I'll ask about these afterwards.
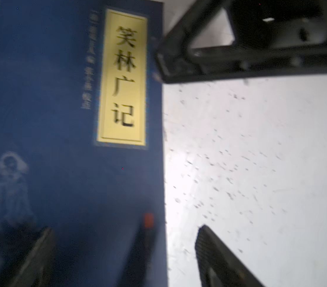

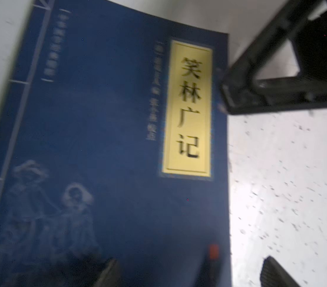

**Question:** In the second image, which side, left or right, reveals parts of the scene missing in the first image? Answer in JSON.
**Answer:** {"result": "left"}

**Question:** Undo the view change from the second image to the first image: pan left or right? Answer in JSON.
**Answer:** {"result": "left"}

